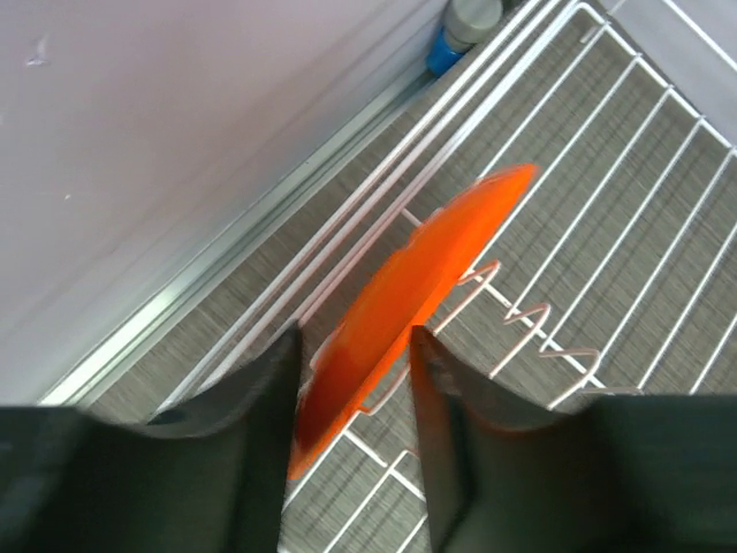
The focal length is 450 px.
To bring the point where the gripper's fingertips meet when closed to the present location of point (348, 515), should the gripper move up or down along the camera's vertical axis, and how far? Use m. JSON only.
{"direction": "down", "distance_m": 0.108}

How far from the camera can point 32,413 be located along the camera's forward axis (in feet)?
0.11

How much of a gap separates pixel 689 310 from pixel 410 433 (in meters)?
0.20

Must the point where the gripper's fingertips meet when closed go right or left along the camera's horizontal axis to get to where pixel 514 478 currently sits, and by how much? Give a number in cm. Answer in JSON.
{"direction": "right", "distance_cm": 2.0}

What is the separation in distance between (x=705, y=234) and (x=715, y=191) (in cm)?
3.2

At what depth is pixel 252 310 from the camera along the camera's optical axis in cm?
24.4

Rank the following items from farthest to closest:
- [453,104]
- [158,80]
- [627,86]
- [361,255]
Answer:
1. [627,86]
2. [453,104]
3. [361,255]
4. [158,80]

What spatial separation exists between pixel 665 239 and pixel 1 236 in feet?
1.12

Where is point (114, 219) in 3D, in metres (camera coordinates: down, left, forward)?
(-0.021, 0.091, 0.160)

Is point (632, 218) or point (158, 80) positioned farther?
point (632, 218)

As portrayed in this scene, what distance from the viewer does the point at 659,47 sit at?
0.30 m

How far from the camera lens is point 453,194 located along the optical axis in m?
0.27

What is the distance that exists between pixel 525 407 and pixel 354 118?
24.7cm

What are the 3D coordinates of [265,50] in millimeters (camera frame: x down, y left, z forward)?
(-76, 35, 149)

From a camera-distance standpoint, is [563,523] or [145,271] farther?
[145,271]

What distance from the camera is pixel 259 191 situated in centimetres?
25.8

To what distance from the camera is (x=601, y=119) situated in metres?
0.30

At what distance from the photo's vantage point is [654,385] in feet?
0.93

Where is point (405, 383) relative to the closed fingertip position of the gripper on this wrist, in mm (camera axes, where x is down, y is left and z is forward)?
(40, -24, 105)

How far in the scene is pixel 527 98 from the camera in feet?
0.95

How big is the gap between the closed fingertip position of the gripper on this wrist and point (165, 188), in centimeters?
9.4

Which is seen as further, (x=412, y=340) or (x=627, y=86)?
(x=627, y=86)

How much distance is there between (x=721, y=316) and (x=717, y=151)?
4.51 inches

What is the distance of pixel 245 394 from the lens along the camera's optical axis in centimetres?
8.6

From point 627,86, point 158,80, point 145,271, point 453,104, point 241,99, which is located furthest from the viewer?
point 627,86

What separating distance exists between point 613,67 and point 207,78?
0.932 ft

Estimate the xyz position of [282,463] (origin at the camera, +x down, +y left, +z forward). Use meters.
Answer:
(0.042, 0.020, 0.101)
